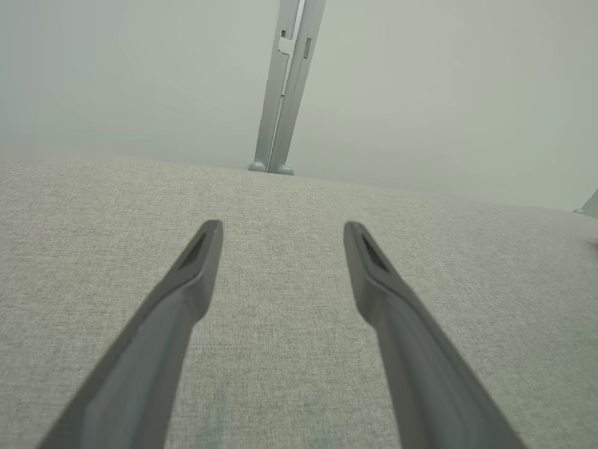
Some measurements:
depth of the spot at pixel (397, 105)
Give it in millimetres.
659

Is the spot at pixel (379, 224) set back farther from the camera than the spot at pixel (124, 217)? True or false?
True.

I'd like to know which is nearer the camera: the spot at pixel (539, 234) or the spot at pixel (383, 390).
spot at pixel (383, 390)

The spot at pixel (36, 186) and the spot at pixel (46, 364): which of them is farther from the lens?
spot at pixel (36, 186)

